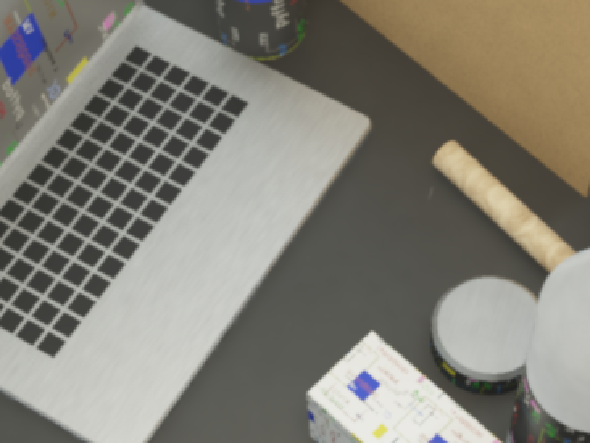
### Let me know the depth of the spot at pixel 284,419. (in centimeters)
The spot at pixel 284,419 appears at a camera distance of 108.2 cm.

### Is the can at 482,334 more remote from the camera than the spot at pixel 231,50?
No.

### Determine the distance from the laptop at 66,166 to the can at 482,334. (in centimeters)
The can at 482,334 lies at a distance from the laptop at 66,166 of about 35.6 cm.

